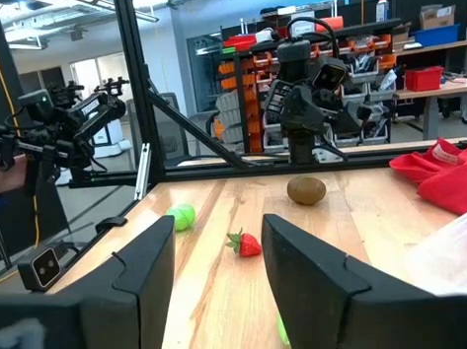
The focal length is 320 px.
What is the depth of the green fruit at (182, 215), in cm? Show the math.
Actual size ≈ 4.0 cm
Opposite edges: (177, 206), (189, 227)
Apparent size = √((189 - 177)² + (227 - 206)²) = 24 px
Distance from the camera = focal length × actual size / apparent size = 320 × 4.0 / 24 = 53.3 cm
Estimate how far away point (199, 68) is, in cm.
470.7
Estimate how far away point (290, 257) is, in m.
0.081
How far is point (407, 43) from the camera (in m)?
3.697
